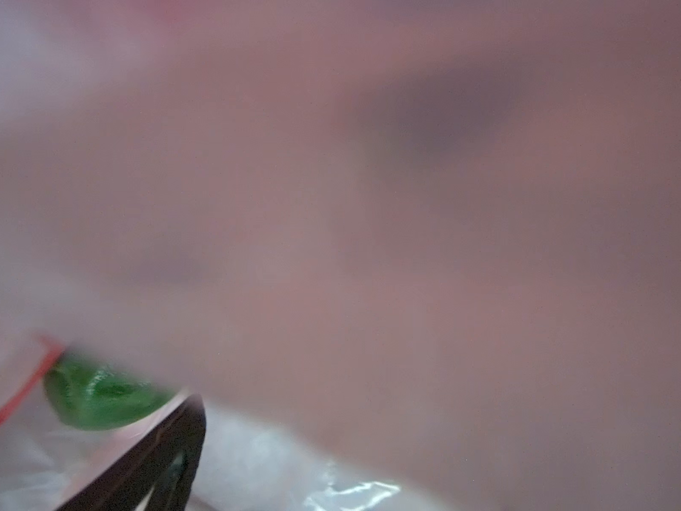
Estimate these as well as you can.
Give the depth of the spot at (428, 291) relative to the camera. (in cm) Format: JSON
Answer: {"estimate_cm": 13.7}
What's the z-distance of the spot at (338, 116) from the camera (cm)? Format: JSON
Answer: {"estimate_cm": 16.5}
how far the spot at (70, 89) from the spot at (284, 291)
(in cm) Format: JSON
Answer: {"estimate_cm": 33.1}
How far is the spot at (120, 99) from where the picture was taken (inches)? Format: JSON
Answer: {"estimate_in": 10.1}
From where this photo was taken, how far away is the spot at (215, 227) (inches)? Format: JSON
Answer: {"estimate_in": 7.6}
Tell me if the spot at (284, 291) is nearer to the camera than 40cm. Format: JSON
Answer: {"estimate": true}
